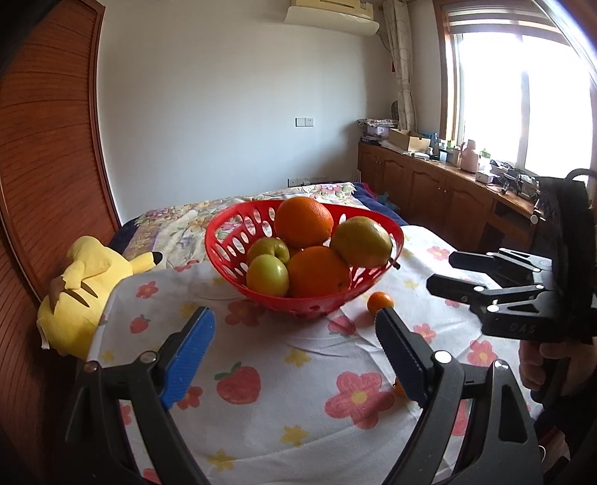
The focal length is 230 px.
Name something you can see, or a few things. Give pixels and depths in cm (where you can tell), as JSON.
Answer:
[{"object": "yellow plush toy", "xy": [82, 294]}, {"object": "wall air conditioner", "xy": [331, 14]}, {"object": "bed", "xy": [193, 225], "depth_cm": 109.4}, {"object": "curtained window", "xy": [522, 93]}]

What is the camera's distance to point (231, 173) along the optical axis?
1959mm

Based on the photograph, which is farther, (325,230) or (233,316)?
(325,230)

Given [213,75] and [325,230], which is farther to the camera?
[213,75]

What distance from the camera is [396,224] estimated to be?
27.5 centimetres

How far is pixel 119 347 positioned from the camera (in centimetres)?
21.7

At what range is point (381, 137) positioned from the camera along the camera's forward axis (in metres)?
1.840

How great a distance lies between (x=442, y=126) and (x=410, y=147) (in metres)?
0.425

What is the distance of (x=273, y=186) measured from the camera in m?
2.151

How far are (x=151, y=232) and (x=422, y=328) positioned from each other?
1164 millimetres

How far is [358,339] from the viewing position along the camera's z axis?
0.819ft

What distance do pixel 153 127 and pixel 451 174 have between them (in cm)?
231.7

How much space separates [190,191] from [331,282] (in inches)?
80.43

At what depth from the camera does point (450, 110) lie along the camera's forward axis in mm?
1335

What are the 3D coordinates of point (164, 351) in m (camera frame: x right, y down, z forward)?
(-0.051, 0.040, 0.071)

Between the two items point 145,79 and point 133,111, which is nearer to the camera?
point 145,79

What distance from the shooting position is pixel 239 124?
68.45 inches

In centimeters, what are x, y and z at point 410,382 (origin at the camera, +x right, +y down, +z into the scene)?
(4.3, 5.1, 6.8)
